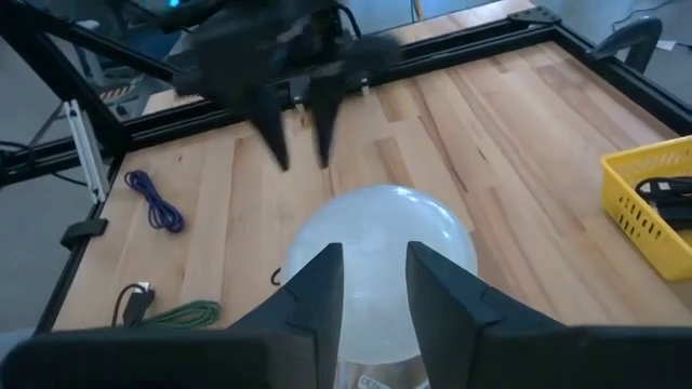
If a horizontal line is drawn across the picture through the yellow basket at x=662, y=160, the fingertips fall below it.
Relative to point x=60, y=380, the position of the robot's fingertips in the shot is higher.
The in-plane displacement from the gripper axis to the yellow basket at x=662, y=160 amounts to 0.281 meters right and 0.025 meters down.
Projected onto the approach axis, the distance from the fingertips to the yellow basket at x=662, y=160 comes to 0.214 meters.
